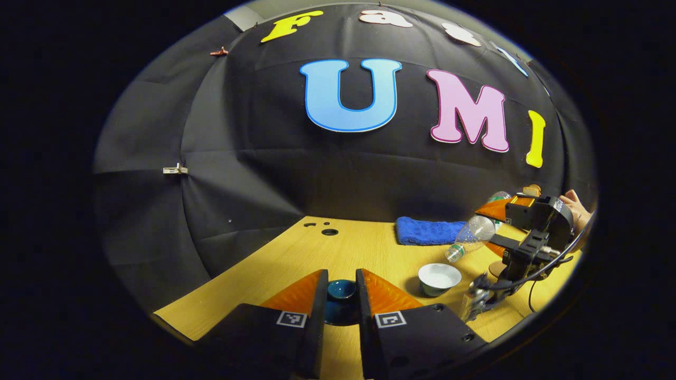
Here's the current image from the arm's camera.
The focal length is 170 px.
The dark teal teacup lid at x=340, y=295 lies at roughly 11 centimetres from the camera.
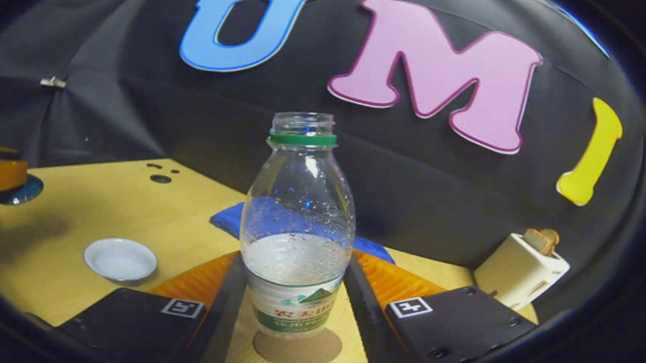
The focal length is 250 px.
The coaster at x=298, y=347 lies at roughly 20 centimetres from the camera.
